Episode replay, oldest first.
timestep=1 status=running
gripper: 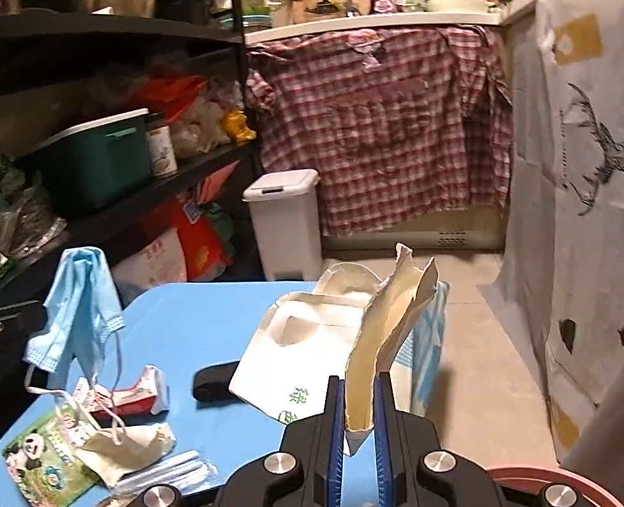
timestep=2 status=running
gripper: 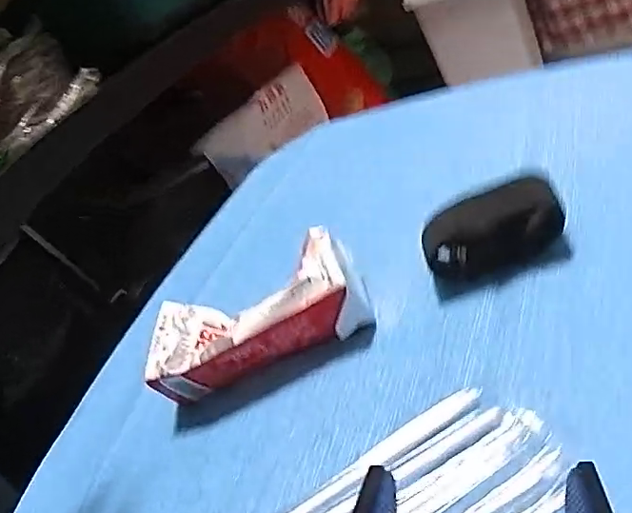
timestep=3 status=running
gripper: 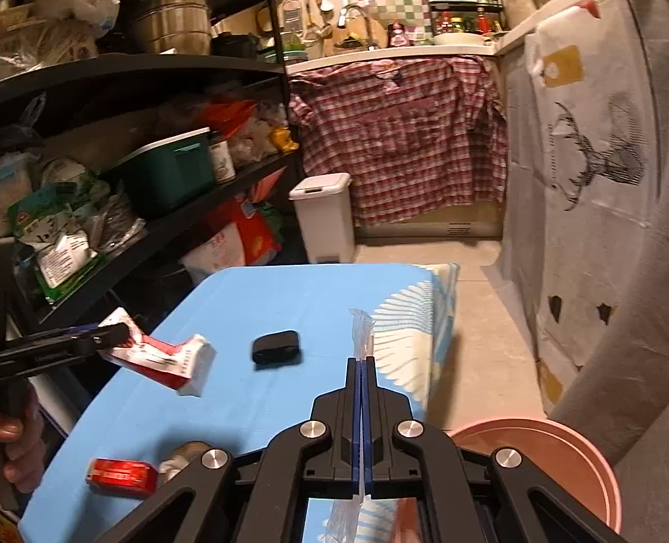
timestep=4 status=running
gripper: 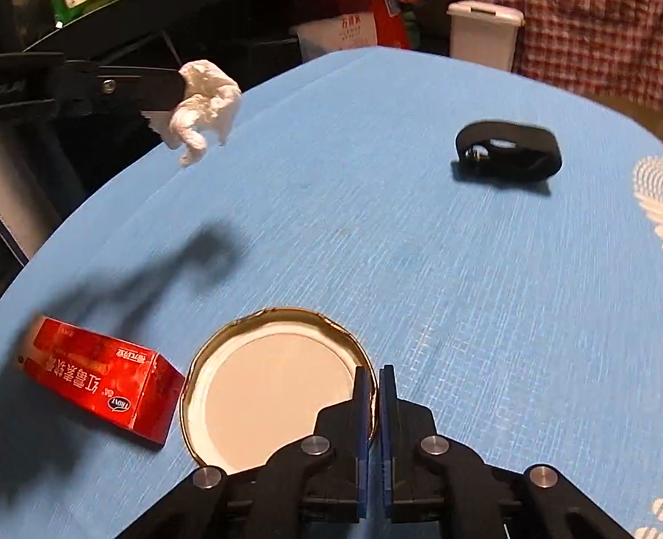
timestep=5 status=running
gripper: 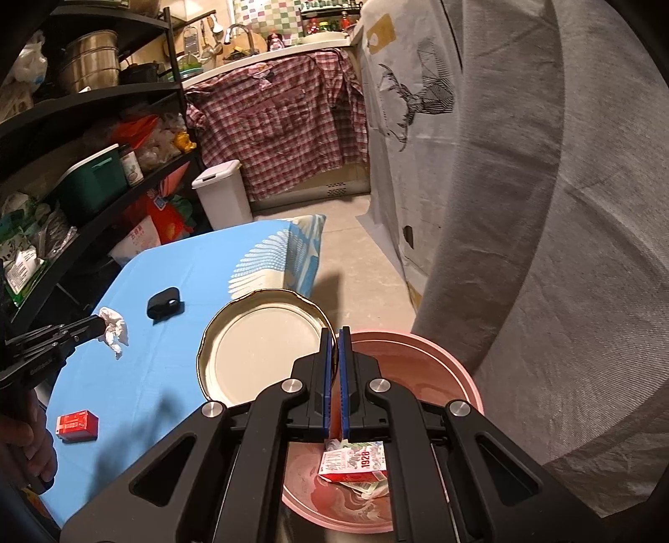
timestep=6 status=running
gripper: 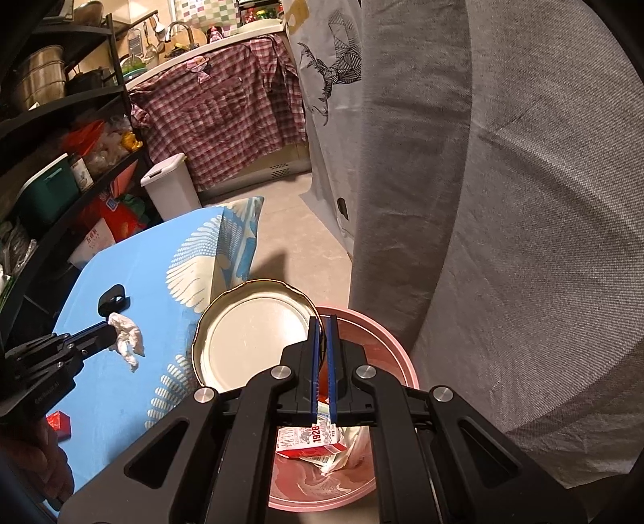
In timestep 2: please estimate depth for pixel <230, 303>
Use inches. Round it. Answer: Pixel <230, 303> sits about 15 inches away.
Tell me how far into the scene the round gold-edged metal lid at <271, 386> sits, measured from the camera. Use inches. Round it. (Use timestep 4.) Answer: Approximately 5 inches.
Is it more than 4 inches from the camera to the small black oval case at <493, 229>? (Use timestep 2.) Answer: Yep.
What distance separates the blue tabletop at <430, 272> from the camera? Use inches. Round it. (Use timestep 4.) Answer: 6 inches from the camera.
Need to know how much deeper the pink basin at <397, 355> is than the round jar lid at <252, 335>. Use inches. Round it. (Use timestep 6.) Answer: By about 5 inches.
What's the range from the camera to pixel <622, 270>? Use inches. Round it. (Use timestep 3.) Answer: Its depth is about 12 inches.
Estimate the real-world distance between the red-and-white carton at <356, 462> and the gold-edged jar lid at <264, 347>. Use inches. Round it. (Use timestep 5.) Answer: Roughly 13 inches.
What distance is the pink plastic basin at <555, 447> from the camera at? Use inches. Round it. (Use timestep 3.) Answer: I'd estimate 10 inches.
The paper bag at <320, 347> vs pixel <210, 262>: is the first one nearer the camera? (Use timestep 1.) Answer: Yep.
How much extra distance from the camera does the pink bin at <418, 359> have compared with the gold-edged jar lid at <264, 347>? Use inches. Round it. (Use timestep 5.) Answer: The pink bin at <418, 359> is 7 inches farther back.
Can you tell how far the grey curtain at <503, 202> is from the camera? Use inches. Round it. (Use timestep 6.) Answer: About 5 inches from the camera.
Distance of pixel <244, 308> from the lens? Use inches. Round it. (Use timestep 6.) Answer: 6 inches.
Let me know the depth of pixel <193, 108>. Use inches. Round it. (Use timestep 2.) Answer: Roughly 28 inches from the viewpoint.
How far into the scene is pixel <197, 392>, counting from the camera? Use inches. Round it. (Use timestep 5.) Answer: 10 inches, roughly.
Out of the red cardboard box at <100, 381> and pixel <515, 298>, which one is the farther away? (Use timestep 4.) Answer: Pixel <515, 298>.
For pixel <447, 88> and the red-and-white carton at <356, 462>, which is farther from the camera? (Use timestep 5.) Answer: Probably the red-and-white carton at <356, 462>.
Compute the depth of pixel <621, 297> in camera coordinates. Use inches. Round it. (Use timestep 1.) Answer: It's roughly 15 inches from the lens.
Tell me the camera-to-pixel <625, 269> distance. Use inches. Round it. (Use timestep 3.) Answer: It's 11 inches away.
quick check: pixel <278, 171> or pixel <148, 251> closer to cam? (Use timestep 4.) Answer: Going with pixel <148, 251>.
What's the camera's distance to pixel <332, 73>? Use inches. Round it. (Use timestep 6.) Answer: That's 12 inches.
